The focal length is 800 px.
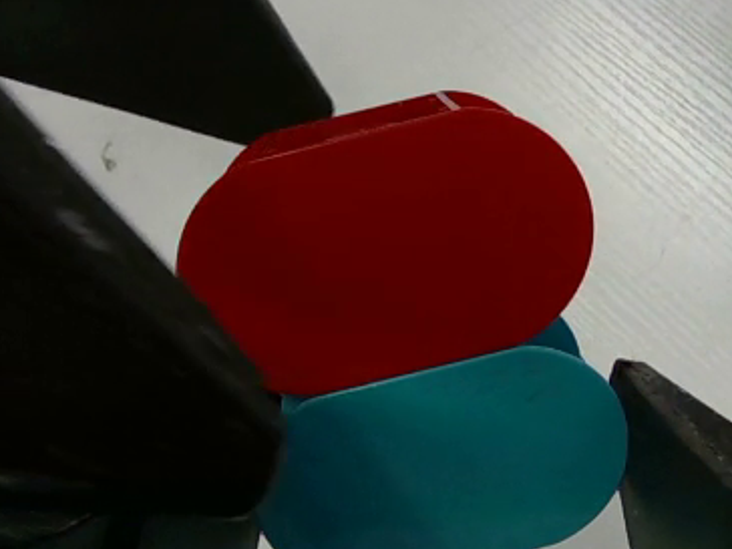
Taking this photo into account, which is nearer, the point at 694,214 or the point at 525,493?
the point at 525,493

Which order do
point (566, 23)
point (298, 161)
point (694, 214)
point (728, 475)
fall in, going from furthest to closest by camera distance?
point (566, 23), point (694, 214), point (298, 161), point (728, 475)

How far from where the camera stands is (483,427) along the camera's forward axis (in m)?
0.13

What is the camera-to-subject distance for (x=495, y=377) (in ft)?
0.41

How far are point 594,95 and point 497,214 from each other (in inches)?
9.43

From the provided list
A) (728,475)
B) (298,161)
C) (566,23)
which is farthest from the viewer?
(566,23)

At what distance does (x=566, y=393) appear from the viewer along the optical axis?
0.12 metres

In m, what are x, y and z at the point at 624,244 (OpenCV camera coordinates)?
(0.107, -0.012, 0.318)

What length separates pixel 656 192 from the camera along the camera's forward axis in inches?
12.42

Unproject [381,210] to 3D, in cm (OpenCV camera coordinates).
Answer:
(0.2, -1.0, 11.8)

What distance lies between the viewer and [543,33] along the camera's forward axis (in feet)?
1.14

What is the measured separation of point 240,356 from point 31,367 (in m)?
0.02

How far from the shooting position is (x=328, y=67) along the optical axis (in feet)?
1.29

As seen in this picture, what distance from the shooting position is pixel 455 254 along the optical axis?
0.392ft

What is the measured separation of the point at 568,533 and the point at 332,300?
0.06 m

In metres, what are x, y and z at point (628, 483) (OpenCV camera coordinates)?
(0.044, 0.035, 0.128)

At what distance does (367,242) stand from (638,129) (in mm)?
240

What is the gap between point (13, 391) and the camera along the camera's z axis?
0.223 ft

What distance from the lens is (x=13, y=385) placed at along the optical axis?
67 millimetres

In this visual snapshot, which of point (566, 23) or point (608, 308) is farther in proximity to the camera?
point (566, 23)

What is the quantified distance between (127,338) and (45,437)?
0.043 ft

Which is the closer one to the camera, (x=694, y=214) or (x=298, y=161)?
(x=298, y=161)

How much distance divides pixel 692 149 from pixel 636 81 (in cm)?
3.9
